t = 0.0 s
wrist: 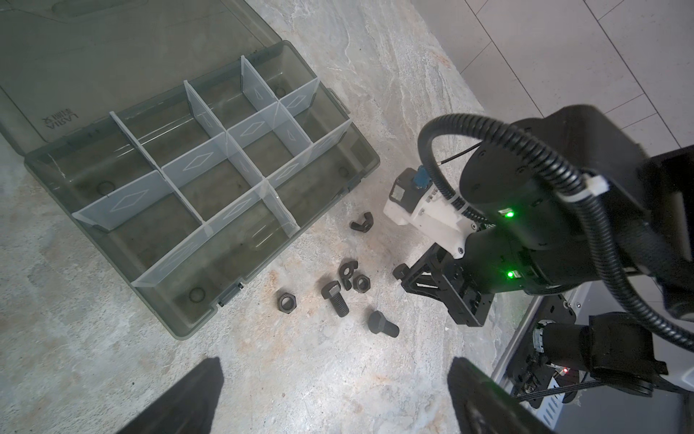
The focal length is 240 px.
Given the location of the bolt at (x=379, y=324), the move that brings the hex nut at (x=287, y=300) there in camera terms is 11 cm to the right, 3 cm down and 1 cm forward.
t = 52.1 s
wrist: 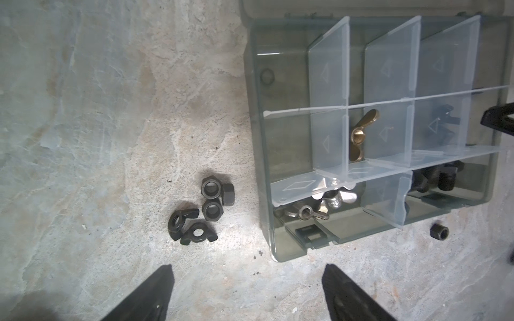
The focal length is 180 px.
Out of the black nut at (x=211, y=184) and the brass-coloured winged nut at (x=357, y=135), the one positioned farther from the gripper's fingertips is the brass-coloured winged nut.
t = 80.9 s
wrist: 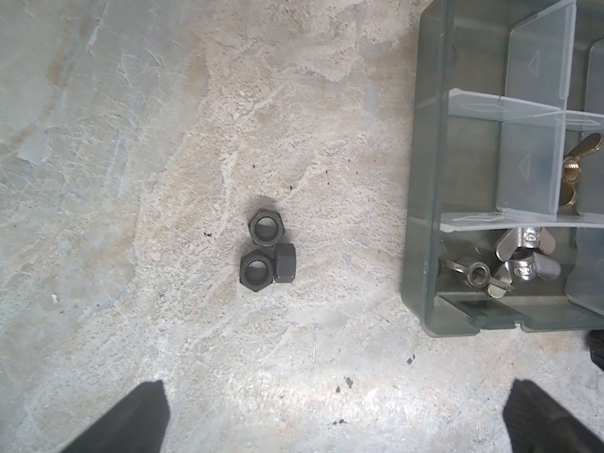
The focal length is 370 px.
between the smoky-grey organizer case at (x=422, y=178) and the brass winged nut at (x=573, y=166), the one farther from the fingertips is the brass winged nut.
